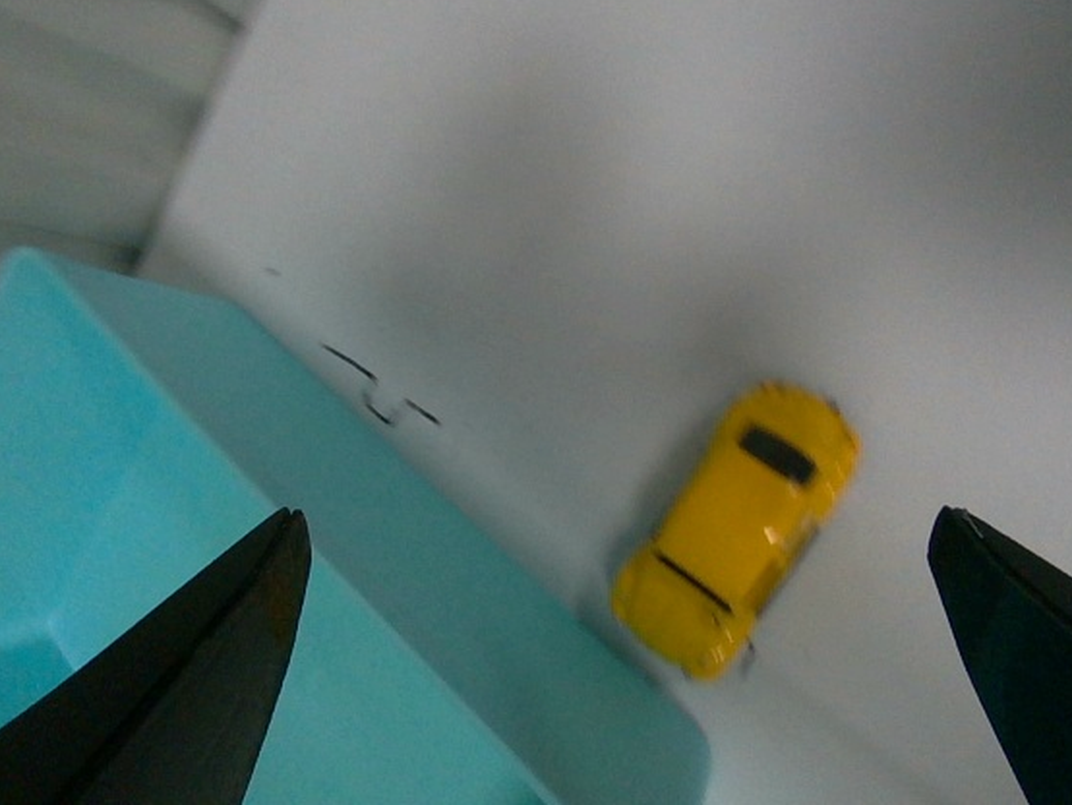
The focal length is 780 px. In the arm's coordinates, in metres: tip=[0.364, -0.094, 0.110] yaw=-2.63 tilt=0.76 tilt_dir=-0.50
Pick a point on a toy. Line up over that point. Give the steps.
Toy: pixel (742, 525)
Where the gripper would land: (780, 467)
Gap right in the image ~ -0.011 m
Gap up in the image ~ -0.018 m
Image right, in the arm's axes = (cos(yaw), sin(yaw)) = (cos(-2.63), sin(-2.63)) = (-0.872, -0.490)
Image up, in the arm's axes = (-sin(yaw), cos(yaw)) = (0.490, -0.872)
Move = gap right * image right + gap up * image up = -0.011 * (-0.872, -0.490) + (-0.018) * (0.490, -0.872) = (0.001, 0.021) m
Goal = tip + move = (0.364, -0.094) + (0.001, 0.021) = (0.365, -0.073) m
Length of the move = sqrt(0.001**2 + 0.021**2) = 0.021 m
Lined up already (within 0.02 m)? 0.021 >= 0.02, so no
